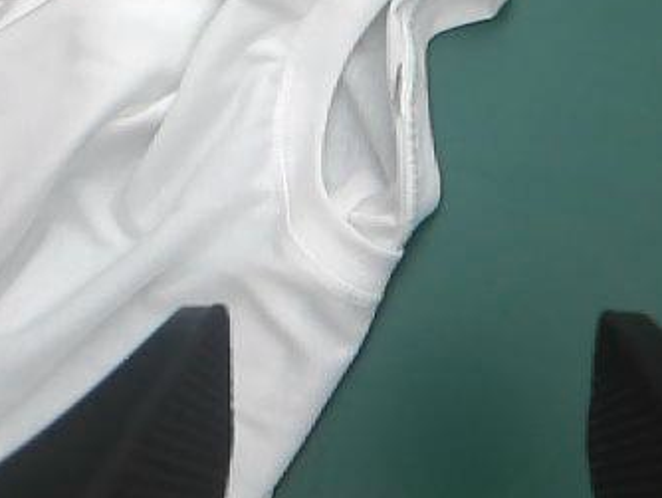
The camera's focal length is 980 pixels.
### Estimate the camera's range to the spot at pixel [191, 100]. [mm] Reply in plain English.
The spot at pixel [191, 100] has a depth from the camera of 409 millimetres.

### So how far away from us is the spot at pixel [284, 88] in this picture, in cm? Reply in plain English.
The z-distance from the camera to the spot at pixel [284, 88] is 41 centimetres.

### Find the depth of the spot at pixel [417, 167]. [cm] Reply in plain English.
The estimated depth of the spot at pixel [417, 167] from the camera is 40 centimetres.

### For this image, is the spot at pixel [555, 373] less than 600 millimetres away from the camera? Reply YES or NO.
YES

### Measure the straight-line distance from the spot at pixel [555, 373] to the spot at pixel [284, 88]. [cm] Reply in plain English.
The segment joining the spot at pixel [555, 373] and the spot at pixel [284, 88] has a length of 16 centimetres.

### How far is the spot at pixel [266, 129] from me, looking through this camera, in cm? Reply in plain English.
The range from the camera to the spot at pixel [266, 129] is 41 centimetres.

